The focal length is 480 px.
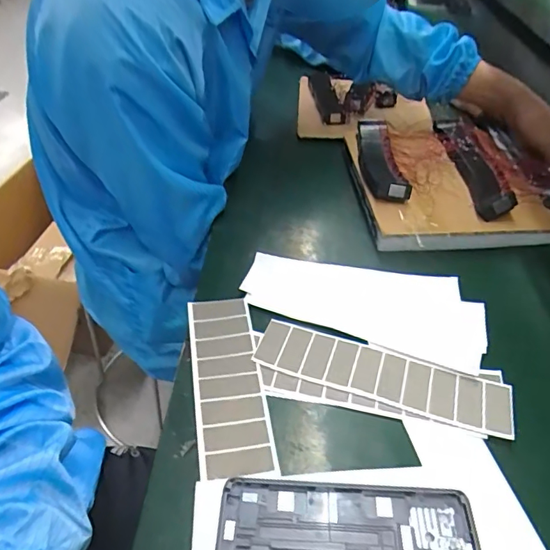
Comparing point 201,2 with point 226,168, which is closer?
point 201,2

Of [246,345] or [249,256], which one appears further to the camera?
[249,256]

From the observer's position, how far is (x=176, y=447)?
360 mm

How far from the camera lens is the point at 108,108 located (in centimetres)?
45.0

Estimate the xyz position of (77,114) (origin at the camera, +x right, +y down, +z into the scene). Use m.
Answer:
(-0.201, -0.163, 0.487)

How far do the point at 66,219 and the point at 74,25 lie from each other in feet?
1.014

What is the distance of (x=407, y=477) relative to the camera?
0.341 metres

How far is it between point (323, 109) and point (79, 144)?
453 mm

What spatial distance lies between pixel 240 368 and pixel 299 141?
46.7cm

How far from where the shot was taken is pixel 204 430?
1.206 feet

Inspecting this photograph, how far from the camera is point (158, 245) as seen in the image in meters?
0.597

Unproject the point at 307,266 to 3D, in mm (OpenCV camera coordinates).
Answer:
(36, -10, 531)

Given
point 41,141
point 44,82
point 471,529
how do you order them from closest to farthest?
point 471,529
point 44,82
point 41,141

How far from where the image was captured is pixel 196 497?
333mm

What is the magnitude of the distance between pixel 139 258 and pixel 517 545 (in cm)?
54.2

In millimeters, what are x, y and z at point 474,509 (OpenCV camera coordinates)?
(135, 159, 325)

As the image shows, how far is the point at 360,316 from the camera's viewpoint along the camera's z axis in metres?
0.551

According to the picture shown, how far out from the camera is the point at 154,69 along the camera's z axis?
0.427 meters

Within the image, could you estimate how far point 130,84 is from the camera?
0.431 m

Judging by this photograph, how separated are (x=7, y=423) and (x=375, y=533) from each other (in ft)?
0.790

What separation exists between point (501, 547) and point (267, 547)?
0.500 ft

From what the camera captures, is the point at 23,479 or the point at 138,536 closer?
the point at 23,479

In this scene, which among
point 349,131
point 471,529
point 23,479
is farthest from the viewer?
point 349,131
